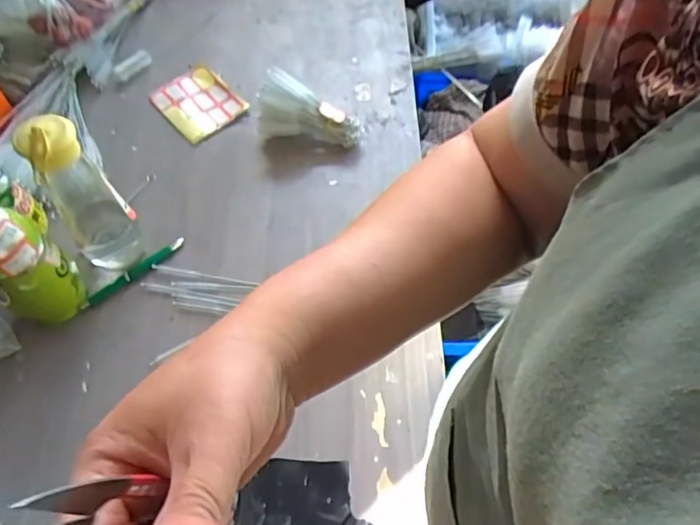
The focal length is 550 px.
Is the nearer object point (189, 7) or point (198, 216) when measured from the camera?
point (198, 216)

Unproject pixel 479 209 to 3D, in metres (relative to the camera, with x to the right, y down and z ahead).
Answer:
(0.073, -0.030, 0.308)

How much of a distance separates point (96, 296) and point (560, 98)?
559mm

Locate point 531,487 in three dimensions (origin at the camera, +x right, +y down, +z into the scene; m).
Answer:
(0.061, 0.075, 0.183)

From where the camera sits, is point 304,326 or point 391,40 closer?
point 304,326

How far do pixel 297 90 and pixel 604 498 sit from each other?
659mm

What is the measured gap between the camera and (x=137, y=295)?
25.37 inches

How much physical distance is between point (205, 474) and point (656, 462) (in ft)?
0.446

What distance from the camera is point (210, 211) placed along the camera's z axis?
0.689 meters

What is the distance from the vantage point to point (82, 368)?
1.967 ft

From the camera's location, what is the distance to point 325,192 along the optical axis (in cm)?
71.4

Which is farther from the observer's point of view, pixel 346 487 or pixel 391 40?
pixel 391 40

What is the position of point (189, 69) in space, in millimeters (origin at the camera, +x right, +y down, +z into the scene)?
(-239, -290, 836)

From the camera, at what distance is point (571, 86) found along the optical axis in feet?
0.830

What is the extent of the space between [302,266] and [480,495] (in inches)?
6.64

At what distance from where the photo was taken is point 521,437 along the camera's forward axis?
7.45 inches

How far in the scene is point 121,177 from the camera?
2.405ft

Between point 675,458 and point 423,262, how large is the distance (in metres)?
0.166

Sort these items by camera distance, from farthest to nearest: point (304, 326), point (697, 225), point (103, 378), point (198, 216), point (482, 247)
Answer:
point (198, 216)
point (103, 378)
point (482, 247)
point (304, 326)
point (697, 225)

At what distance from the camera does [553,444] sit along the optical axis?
0.173m

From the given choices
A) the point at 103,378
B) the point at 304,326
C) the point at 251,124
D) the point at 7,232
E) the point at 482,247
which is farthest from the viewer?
the point at 251,124

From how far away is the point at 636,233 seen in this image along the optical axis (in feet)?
0.546

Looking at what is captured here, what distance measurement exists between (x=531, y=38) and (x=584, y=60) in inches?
34.90
